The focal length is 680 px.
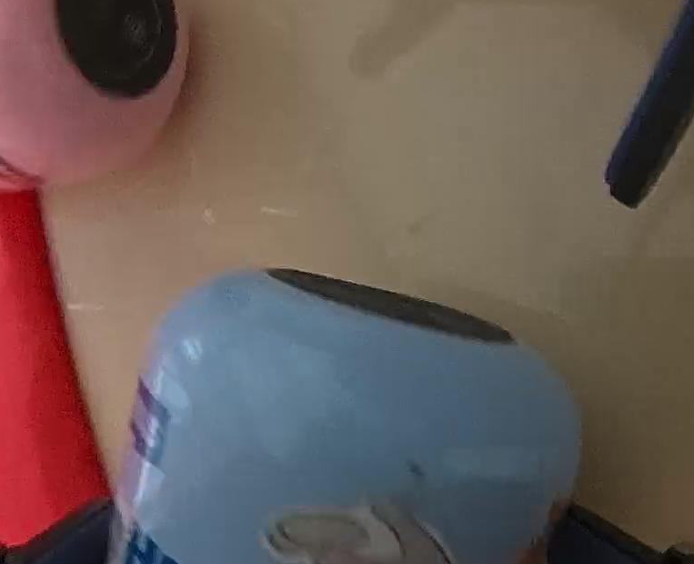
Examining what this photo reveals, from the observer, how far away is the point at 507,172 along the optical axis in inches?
7.06

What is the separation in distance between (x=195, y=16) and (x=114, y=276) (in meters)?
0.098

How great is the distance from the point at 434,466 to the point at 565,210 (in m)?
0.099

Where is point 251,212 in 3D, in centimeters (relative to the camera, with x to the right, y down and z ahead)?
(-3.0, -2.2, 21.4)

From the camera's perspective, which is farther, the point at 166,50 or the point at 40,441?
the point at 40,441

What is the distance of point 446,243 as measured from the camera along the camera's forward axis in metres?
0.187

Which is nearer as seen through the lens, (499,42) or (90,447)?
(499,42)

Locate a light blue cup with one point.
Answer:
[351,489]

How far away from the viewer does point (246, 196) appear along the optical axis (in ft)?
0.704

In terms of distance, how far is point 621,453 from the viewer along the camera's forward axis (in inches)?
6.48

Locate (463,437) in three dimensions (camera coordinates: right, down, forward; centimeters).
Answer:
(1.8, 2.3, 10.0)

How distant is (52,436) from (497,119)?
203 mm

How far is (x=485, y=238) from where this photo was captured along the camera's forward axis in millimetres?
182

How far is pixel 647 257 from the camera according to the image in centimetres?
16.3

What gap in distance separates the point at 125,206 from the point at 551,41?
6.08 inches

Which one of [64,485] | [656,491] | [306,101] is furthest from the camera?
[64,485]

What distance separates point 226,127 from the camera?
8.58 inches

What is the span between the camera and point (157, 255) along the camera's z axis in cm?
23.0
